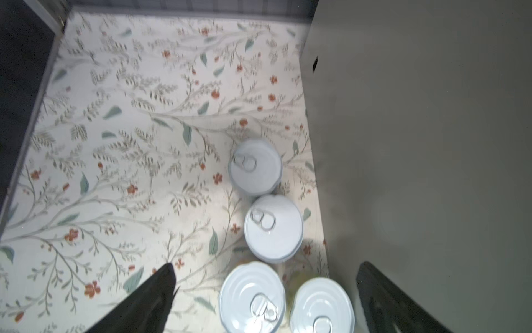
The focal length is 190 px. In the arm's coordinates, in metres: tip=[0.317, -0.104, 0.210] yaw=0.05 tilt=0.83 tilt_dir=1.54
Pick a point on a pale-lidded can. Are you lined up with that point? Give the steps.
Pale-lidded can: pixel (252, 304)
Spot straight below the gripper: (254, 256)
Error right in the picture ≈ -0.001 m
Error up in the picture ≈ -0.046 m
Picture right, in the arm's axes = (cos(yaw), sin(yaw)) = (cos(0.05), sin(0.05)) = (0.999, 0.050)
Picture up, in the arm's axes = (-sin(yaw), cos(yaw)) = (-0.050, 0.999)
Move = error right × picture right + error up × picture up = -0.001 × (0.999, 0.050) + (-0.046) × (-0.050, 0.999) = (0.001, -0.046) m
New position = tip + move = (0.317, -0.104) + (0.001, -0.046) = (0.318, -0.150) m
Distance to move = √(0.001² + (-0.046)²) = 0.046 m
Lined up (within 0.02 m)? 0.046 ≥ 0.02, so no
